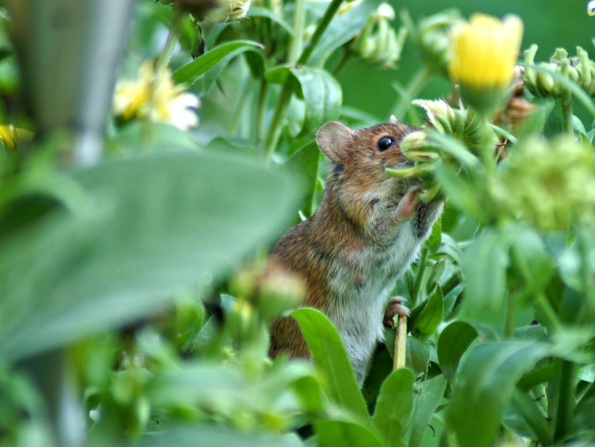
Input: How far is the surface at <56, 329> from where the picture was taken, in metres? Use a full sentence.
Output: The surface at <56, 329> appears at a camera distance of 0.116 m.
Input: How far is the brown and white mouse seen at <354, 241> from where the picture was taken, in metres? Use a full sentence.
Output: The brown and white mouse seen at <354, 241> appears at a camera distance of 0.332 m.
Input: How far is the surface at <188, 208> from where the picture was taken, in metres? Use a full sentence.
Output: The surface at <188, 208> appears at a camera distance of 0.122 m.
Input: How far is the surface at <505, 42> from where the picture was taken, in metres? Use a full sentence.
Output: The surface at <505, 42> appears at a camera distance of 0.143 m.
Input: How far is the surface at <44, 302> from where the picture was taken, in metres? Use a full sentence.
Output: The surface at <44, 302> appears at a camera distance of 0.119 m.
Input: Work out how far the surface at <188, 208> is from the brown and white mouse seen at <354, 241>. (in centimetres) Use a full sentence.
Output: The distance separating the surface at <188, 208> and the brown and white mouse seen at <354, 241> is roughly 21.2 cm.
